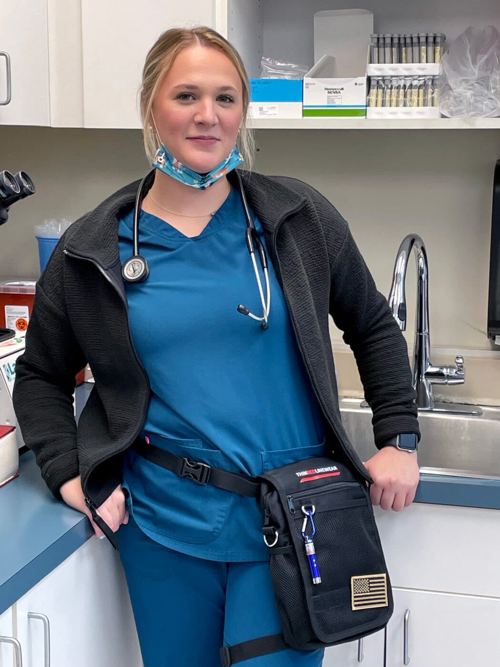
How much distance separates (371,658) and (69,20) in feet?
4.91

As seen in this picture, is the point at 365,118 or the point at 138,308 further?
the point at 365,118

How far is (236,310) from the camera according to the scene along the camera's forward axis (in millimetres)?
1089

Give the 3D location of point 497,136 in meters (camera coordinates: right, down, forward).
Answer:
(0.60, -0.48, 1.85)

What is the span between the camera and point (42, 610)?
107 cm

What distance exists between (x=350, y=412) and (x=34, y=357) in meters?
0.84

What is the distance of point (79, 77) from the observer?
68.3 inches

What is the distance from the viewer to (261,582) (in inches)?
43.0

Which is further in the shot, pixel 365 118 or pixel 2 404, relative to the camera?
pixel 365 118

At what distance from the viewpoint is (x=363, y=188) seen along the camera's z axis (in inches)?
77.0

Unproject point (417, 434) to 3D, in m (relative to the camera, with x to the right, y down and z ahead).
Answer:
(0.27, 0.17, 1.24)

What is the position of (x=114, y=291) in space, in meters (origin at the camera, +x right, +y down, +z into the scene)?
(-0.20, -0.06, 1.11)

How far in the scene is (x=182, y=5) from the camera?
1.62 metres

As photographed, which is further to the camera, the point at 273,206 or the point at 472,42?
the point at 472,42

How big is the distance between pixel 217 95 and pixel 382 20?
909mm

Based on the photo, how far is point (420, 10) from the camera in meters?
1.83

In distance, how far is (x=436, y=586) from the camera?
4.45 feet

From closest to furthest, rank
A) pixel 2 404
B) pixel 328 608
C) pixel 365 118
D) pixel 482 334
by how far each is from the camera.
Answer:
pixel 328 608 < pixel 2 404 < pixel 365 118 < pixel 482 334

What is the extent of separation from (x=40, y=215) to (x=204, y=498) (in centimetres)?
130

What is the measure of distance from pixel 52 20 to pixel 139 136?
1.27 feet

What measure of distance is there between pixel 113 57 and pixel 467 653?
1.42 m

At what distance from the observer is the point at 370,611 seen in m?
1.11

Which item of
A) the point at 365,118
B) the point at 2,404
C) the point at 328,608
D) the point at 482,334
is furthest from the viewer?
the point at 482,334
